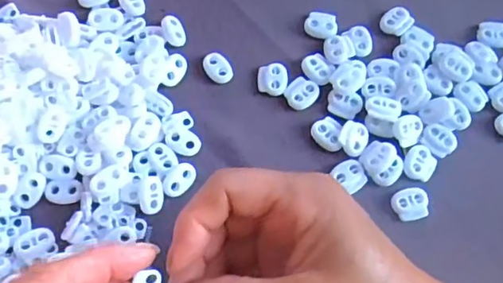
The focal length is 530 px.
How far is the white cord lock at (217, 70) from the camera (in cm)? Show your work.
Edges: (209, 53), (226, 83)
Real size ≈ 2.3 cm
Apparent size = sqrt((226 - 209)^2 + (83 - 53)^2) = 34 px
Distance from the camera = focal length * real size / apparent size = 530 * 2.3 / 34 = 35.9 cm
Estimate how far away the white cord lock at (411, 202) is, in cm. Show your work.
Edges: (390, 204), (428, 204)
Real size ≈ 2.3 cm
Apparent size = 428 - 390 = 38 px
Distance from the camera = focal length * real size / apparent size = 530 * 2.3 / 38 = 32.1 cm
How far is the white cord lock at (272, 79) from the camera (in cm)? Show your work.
Edges: (274, 62), (274, 96)
Real size ≈ 2.2 cm
Apparent size = 96 - 62 = 34 px
Distance from the camera = focal length * real size / apparent size = 530 * 2.2 / 34 = 34.3 cm
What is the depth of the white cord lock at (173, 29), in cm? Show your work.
Edges: (168, 15), (179, 47)
Real size ≈ 2.3 cm
Apparent size = sqrt((179 - 168)^2 + (47 - 15)^2) = 34 px
Distance from the camera = focal length * real size / apparent size = 530 * 2.3 / 34 = 35.9 cm
